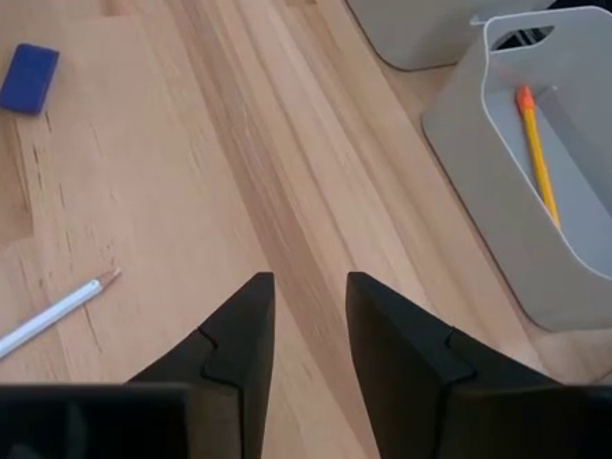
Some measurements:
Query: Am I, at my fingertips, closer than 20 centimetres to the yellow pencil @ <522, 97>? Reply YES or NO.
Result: NO.
